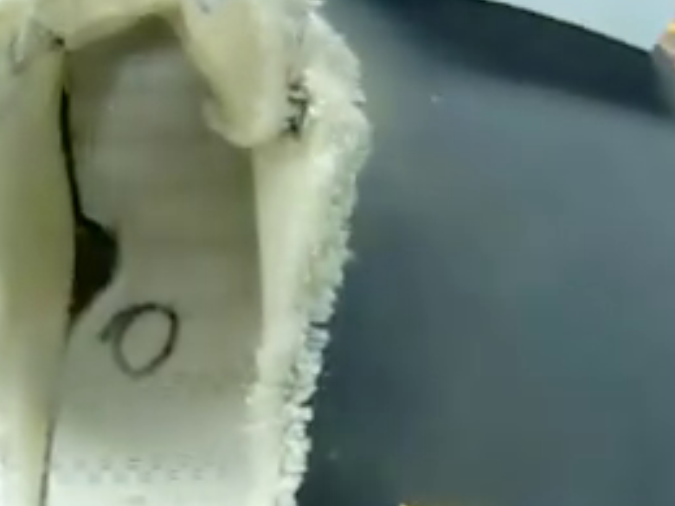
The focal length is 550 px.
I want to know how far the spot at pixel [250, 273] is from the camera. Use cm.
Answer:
The camera is 17.4 centimeters from the spot at pixel [250, 273].
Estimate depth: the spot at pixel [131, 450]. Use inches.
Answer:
5.3 inches from the camera.
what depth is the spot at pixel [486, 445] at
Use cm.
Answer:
The spot at pixel [486, 445] sits about 18.1 centimeters away.
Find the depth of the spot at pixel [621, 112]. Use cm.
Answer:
31.1 centimeters from the camera.
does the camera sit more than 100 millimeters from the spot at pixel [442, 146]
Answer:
yes
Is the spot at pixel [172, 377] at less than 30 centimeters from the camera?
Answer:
yes
